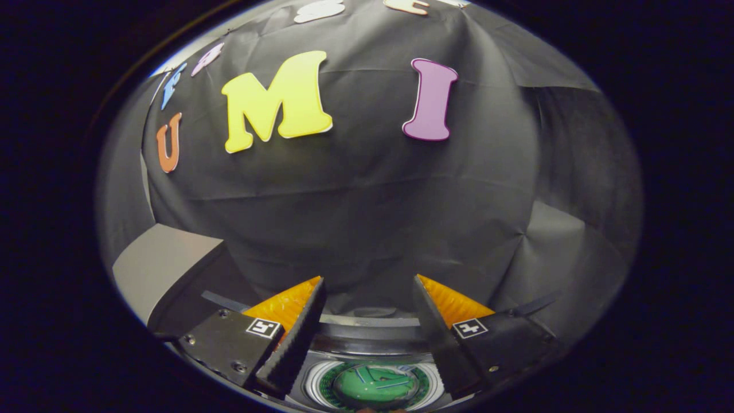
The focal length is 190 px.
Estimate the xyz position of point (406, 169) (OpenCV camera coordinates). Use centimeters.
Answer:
(10.0, -13.2, 51.9)

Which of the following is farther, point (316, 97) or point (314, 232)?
point (314, 232)

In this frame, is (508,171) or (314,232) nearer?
(508,171)

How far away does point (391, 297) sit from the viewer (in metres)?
0.77

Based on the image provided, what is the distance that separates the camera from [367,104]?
409 millimetres

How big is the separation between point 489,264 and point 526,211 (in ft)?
0.84

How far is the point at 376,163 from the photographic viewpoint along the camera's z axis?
0.50 meters

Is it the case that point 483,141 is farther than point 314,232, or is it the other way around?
point 314,232

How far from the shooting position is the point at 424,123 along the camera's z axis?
17.52 inches

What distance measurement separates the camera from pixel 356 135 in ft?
1.48

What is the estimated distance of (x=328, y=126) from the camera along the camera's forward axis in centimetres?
42.3

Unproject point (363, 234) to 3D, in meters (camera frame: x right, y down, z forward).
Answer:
(-0.028, 0.097, 0.614)

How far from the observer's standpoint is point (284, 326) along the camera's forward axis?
0.07 metres

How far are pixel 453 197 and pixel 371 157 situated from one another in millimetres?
293

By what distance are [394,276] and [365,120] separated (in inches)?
25.81

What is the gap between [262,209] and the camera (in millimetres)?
547

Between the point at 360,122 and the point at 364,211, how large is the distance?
0.30 meters
